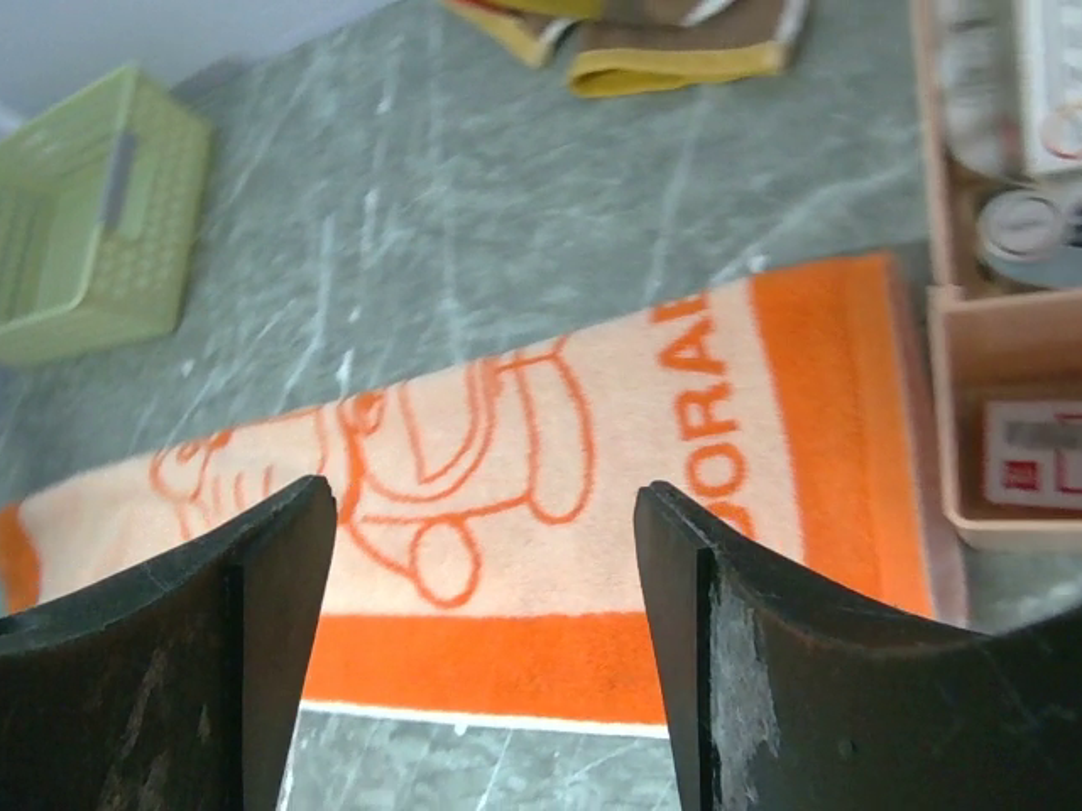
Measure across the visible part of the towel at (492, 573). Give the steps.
Actual size ≈ 18.5 cm
Edges: (435, 374), (537, 726)
Apparent size = √((537 − 435)² + (726 − 374)²) = 366 px
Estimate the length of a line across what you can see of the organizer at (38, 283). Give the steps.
Actual size ≈ 25.0 cm
Edges: (46, 361), (98, 82)
Apparent size = √((98 − 46)² + (361 − 82)²) = 284 px
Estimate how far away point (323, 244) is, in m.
0.515
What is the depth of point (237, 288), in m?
0.561
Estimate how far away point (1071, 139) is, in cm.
23.6
